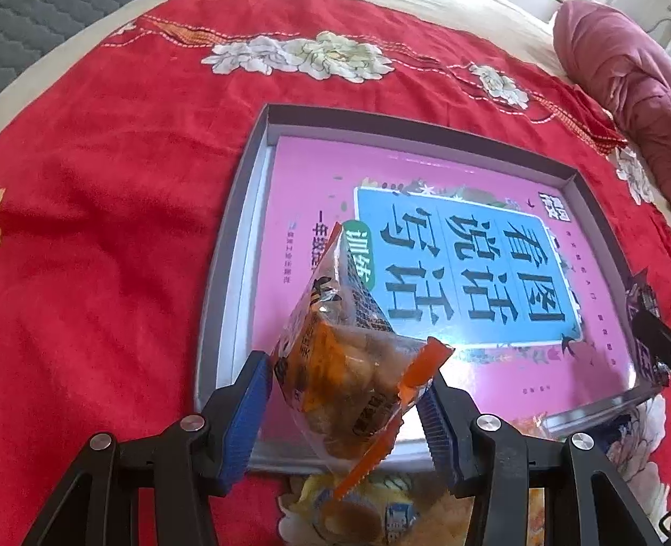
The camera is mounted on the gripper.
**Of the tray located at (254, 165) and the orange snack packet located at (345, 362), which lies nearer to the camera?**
the orange snack packet

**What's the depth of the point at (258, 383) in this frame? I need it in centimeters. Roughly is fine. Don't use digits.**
ten centimetres

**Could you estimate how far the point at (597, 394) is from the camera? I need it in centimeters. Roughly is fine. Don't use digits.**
sixteen centimetres

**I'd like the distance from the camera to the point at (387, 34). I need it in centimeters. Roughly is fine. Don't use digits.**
thirty-seven centimetres

